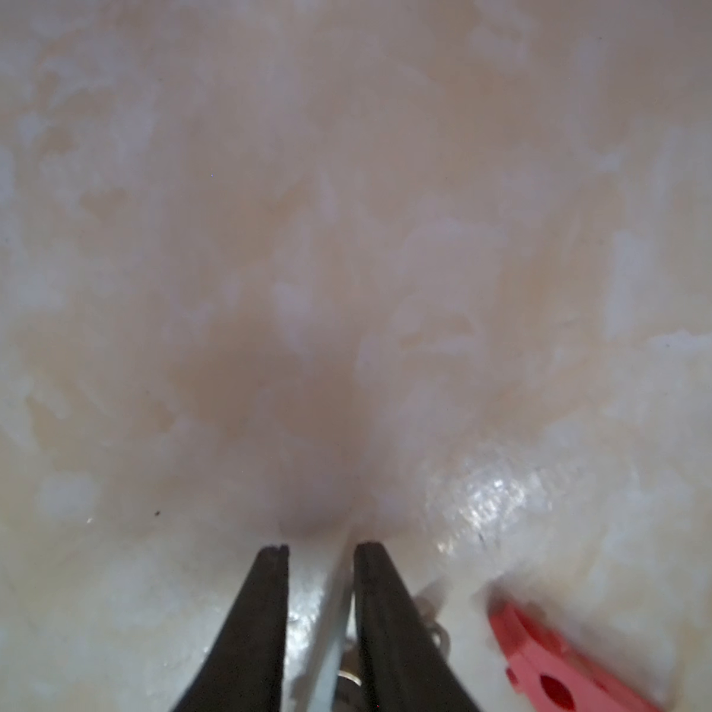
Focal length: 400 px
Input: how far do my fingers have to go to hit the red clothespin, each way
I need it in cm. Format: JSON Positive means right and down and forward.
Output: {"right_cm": 5.1, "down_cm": 1.9, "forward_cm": -0.8}
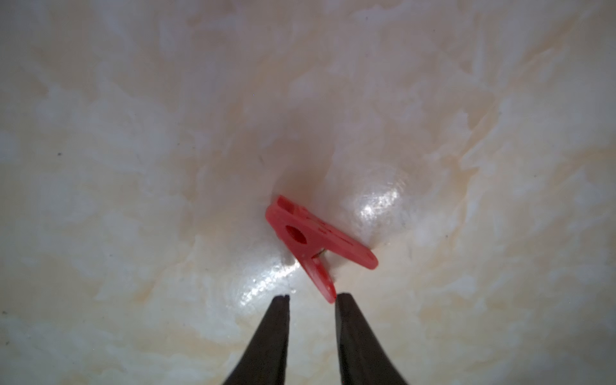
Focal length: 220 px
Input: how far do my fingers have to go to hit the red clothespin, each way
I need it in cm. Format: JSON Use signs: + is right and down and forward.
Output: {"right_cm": -0.5, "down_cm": -2.9, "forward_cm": 1.4}
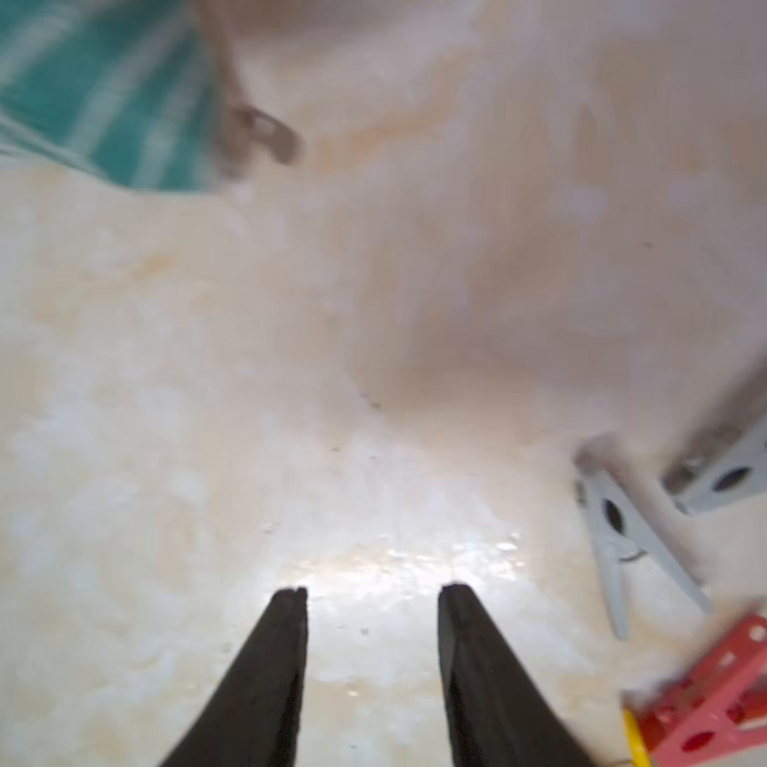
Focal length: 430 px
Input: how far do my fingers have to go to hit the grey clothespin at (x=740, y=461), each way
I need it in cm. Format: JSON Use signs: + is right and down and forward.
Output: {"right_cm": 11.4, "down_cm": -0.5, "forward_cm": 5.0}
